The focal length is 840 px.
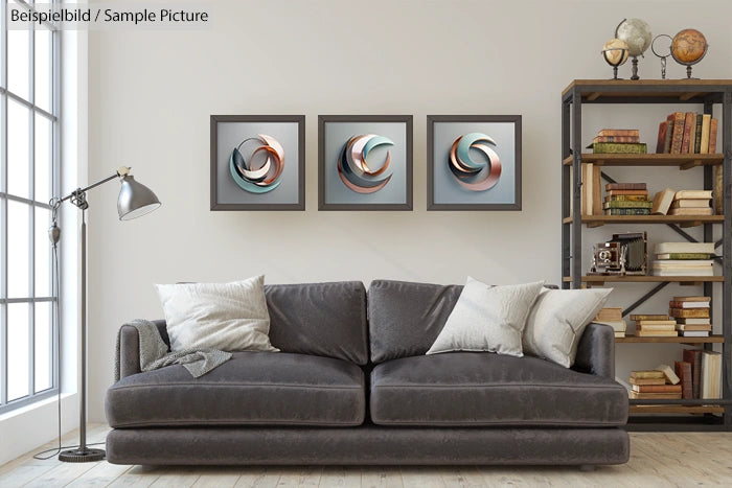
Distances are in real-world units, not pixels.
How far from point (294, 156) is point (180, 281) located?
1.03m

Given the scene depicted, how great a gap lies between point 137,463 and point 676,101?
3.72 metres

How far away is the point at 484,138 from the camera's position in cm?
499

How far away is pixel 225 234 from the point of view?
5109 millimetres

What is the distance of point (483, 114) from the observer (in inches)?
201

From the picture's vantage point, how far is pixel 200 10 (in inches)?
204

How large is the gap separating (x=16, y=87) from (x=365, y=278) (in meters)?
2.20

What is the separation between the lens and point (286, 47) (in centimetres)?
514

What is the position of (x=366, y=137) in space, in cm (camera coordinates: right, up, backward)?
(0, 63, -500)

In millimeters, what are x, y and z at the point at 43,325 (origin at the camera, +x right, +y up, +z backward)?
(-1782, -451, -4645)

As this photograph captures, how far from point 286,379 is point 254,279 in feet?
2.81

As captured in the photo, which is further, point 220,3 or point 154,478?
point 220,3

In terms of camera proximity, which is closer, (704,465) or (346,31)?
(704,465)

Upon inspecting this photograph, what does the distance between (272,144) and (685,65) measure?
99.3 inches

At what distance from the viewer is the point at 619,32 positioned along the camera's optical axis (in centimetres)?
494

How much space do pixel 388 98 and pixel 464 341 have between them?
1.71m

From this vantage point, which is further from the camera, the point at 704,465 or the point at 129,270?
the point at 129,270

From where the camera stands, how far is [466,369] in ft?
12.3

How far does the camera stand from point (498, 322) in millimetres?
4137

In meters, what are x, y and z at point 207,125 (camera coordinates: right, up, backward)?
(-0.97, 0.72, -5.14)

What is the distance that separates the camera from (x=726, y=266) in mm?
4781
